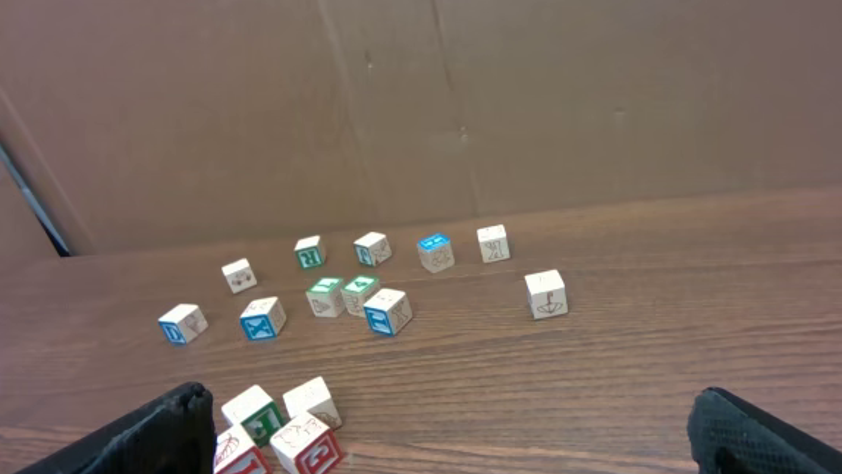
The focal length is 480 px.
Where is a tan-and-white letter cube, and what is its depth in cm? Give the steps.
Location: (544, 282)
Endpoints: (542, 273), (550, 315)
Size in the image = √((550 - 542)² + (315 - 273)²) = 43 px
Physical size ≈ 3.7 cm
Depth = focal length × physical size / size in the image = 480 × 3.7 / 43 = 41.3 cm
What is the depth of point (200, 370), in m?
0.458
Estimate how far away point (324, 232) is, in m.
0.732
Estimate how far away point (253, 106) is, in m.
0.669
